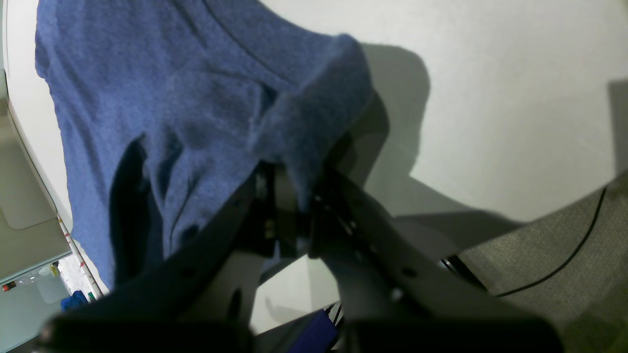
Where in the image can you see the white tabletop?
(490,98)

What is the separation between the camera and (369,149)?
13.0 centimetres
